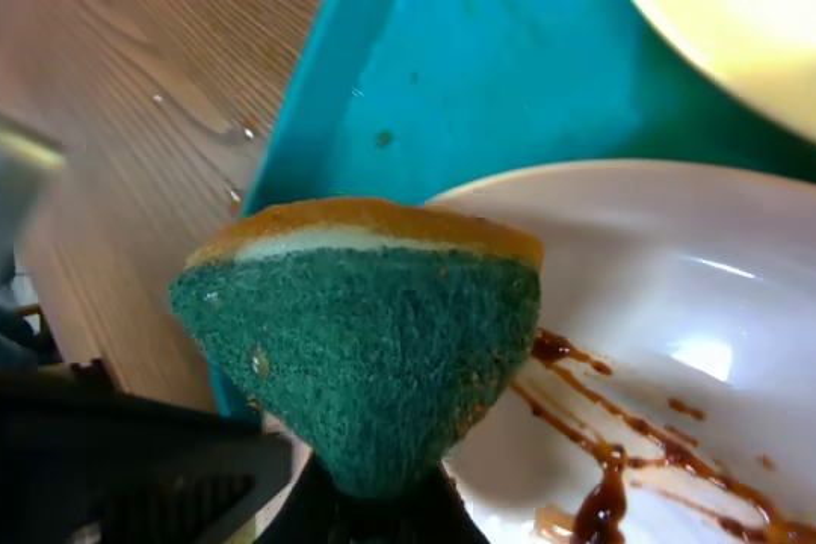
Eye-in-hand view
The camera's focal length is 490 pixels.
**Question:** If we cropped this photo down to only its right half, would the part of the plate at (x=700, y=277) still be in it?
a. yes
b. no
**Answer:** a

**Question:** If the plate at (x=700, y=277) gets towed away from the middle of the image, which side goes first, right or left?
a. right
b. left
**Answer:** a

